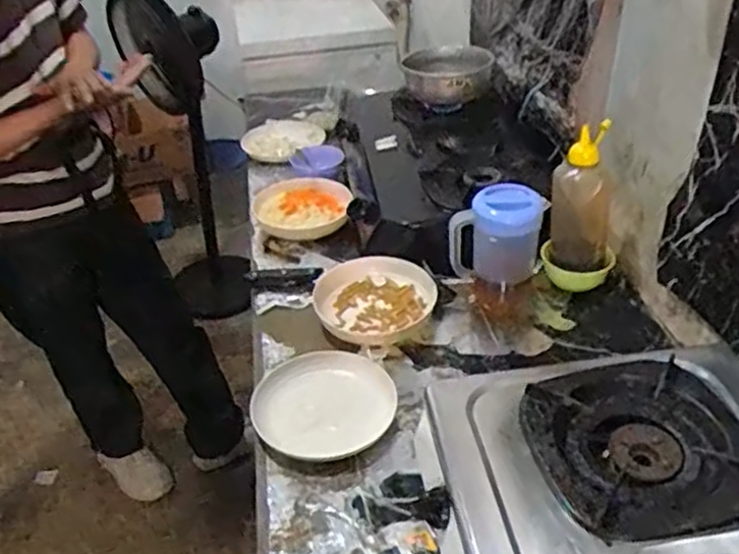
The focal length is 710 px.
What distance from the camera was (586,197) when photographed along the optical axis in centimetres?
102.2

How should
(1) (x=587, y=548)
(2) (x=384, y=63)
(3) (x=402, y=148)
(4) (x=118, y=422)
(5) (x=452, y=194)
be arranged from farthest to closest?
(2) (x=384, y=63) > (4) (x=118, y=422) > (3) (x=402, y=148) > (5) (x=452, y=194) > (1) (x=587, y=548)

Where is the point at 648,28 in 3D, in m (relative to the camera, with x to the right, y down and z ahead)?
(0.392, -0.350, 0.994)

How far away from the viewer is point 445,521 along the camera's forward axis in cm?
71.8

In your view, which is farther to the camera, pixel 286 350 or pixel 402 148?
pixel 402 148

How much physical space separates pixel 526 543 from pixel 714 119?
1.817ft

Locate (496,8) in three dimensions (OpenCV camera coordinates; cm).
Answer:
(27.2, -57.6, 152.1)

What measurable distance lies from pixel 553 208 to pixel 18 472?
1.415 m

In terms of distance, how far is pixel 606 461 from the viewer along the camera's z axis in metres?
0.728

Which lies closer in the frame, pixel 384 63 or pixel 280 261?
pixel 280 261

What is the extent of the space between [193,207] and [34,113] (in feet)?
4.571

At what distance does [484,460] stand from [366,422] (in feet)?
0.671

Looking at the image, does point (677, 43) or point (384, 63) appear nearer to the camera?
point (677, 43)

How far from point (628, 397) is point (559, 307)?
0.327m

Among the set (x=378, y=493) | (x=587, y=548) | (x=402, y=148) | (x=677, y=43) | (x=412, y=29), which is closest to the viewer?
(x=587, y=548)

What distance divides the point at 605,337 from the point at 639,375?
0.245 meters

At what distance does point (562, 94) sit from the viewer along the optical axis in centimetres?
122.6

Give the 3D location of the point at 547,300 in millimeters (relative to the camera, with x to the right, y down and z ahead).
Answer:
(274, 37, 1091)

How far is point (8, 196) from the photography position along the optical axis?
4.102ft

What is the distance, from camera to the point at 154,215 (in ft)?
8.251

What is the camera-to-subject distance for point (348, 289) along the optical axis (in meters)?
1.118

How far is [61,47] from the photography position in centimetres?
110.4

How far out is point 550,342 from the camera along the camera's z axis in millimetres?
1031
